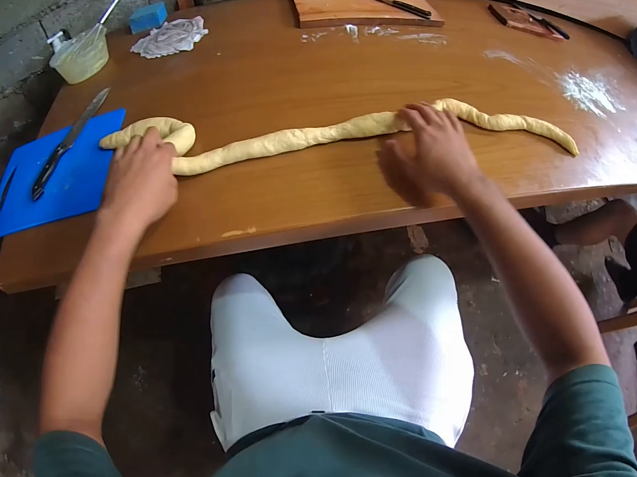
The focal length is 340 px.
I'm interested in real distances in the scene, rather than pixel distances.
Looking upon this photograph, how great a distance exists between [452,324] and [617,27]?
1505 mm

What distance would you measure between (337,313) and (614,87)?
1.236 m

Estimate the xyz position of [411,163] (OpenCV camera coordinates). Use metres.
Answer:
(0.119, -0.098, 0.424)

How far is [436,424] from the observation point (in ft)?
1.559

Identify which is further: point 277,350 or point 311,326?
point 311,326

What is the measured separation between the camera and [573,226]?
978mm

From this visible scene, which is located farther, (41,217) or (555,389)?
(41,217)

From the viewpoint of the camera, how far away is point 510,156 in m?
0.505

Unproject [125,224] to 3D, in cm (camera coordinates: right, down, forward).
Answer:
(-20.6, -1.7, 32.2)

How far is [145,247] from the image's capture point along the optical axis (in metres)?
0.436

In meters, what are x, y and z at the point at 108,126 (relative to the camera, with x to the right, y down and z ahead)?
(-0.398, -0.212, 0.531)

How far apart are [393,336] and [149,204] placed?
44.4 cm

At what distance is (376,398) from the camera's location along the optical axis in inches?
19.96

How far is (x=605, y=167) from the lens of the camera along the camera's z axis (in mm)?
504

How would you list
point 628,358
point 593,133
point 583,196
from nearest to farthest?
point 583,196
point 593,133
point 628,358

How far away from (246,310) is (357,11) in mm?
725

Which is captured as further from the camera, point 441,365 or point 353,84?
point 353,84

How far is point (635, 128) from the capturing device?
58.7cm

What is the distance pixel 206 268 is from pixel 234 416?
855mm

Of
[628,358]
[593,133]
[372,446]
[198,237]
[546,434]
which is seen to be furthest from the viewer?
[628,358]

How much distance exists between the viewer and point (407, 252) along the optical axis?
1267 mm

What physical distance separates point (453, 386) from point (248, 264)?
85.4cm

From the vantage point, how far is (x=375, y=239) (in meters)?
1.290
